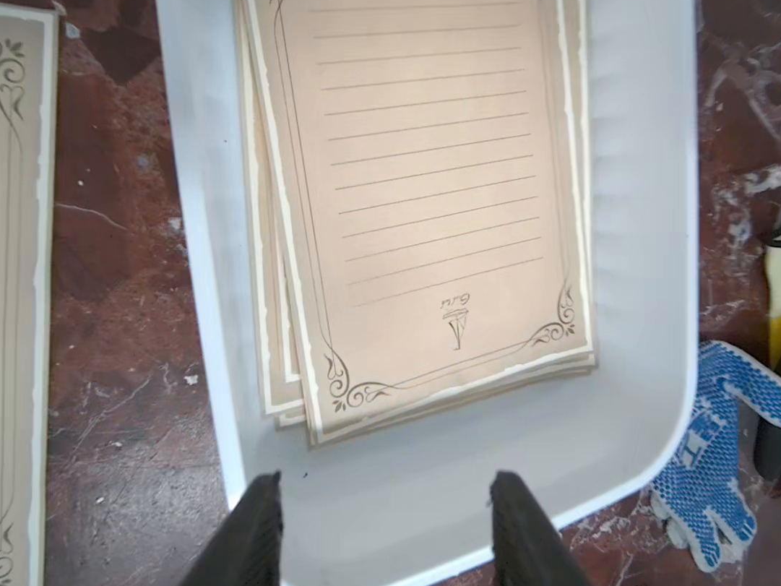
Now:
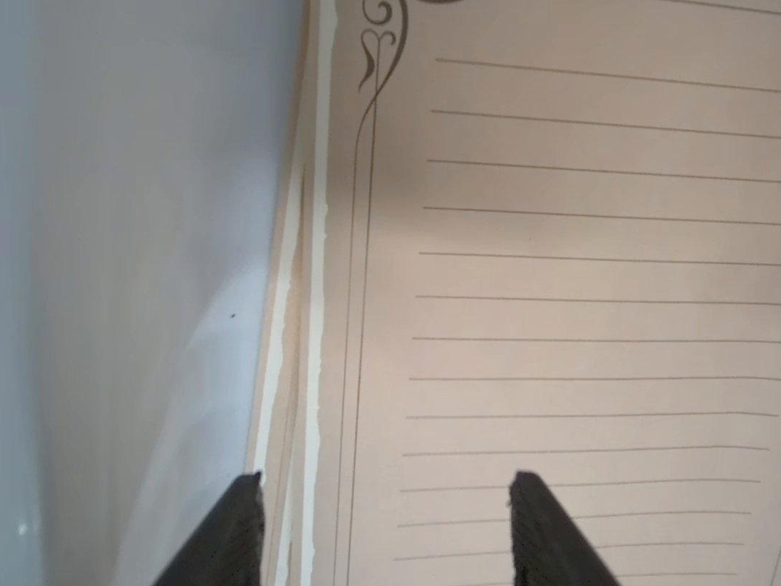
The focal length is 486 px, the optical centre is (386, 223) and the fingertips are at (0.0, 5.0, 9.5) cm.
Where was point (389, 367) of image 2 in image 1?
[319, 159]
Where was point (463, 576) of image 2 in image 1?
[390, 289]
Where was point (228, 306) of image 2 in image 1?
[222, 135]
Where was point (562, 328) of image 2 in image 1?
[406, 122]
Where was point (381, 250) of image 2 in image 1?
[300, 90]
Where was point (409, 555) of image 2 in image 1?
[356, 280]
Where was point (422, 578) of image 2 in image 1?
[367, 294]
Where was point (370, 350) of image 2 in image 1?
[306, 150]
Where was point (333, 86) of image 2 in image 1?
[256, 3]
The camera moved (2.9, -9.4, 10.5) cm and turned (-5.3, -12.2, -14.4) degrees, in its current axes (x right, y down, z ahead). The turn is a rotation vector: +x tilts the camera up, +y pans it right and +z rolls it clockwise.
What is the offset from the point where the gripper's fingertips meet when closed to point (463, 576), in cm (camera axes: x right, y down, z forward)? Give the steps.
Match in image 1: (390, 289)
Lens distortion: small
With the camera's turn undone = (390, 289) rotated by (5.3, 12.2, 14.4) degrees = (482, 257)
Disparity in y = 257 - 576 = -319 px
Pixels from centre = 257 - 223 = 34 px
Depth = (focal length * move down - pixels from centre * move ahead) / disparity = (486 * (-9.4) - 34 * 10.5) / (-319) = (-4568.4 - 357) / (-319) = -4925.4 / (-319) = 15.4 cm
Right of the camera: about 2.4 cm
Down from the camera: about 10.5 cm
Offset = (right, down, depth) - fingertips = (2.4, 10.5, 15.4) - (0.0, 5.0, 9.5) = (2.4, 5.5, 5.9) cm
If I closed now, would that point be between the fingertips? no
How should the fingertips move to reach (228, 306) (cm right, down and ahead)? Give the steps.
Match in image 1: (222, 135)
Lens distortion: small
With the camera's turn undone = (222, 135) rotated by (5.3, 12.2, 14.4) degrees = (359, 68)
Disparity in y = 68 - 306 = -238 px
Pixels from centre = 68 - 223 = -155 px
Depth = (focal length * move down - pixels from centre * move ahead) / disparity = (486 * (-9.4) - (-155) * 10.5) / (-238) = (-4568.4 - (-1627.5)) / (-238) = -2940.9 / (-238) = 12.4 cm
Right of the camera = (x - centre x) * depth / focal length = (228 - 386) * 12.4 / 486 = -4.0 cm
Down from the camera = (y - centre y) * depth / focal length = (306 - 223) * 12.4 / 486 = 2.1 cm
Offset = (right, down, depth) - fingertips = (-4.0, 2.1, 12.4) - (0.0, 5.0, 9.5) = (-4.0, -2.9, 2.9) cm
If I closed now, would that point be between the fingertips? no
